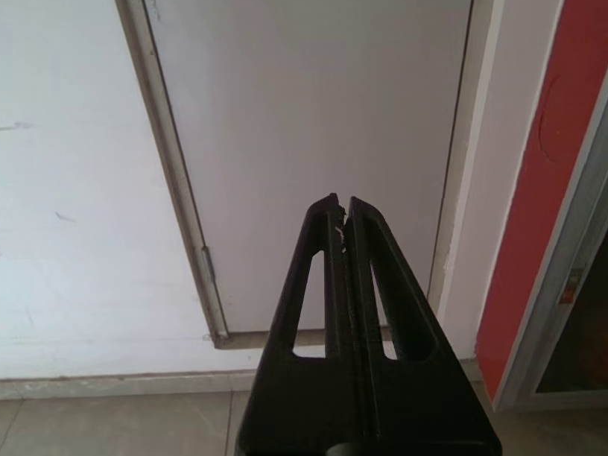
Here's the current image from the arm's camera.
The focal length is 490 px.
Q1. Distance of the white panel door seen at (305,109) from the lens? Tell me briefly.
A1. Its depth is about 87.9 cm.

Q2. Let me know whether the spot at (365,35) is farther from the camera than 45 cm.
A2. yes

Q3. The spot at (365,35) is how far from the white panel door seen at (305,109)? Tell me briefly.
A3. Around 16.3 cm.

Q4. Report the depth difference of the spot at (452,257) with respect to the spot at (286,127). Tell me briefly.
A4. by 17.2 cm

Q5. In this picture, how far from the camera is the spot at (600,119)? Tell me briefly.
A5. 64.9 cm or so.

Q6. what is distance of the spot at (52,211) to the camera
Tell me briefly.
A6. Roughly 98.8 cm.

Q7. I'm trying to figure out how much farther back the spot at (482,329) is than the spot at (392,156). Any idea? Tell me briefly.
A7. by 22.8 cm

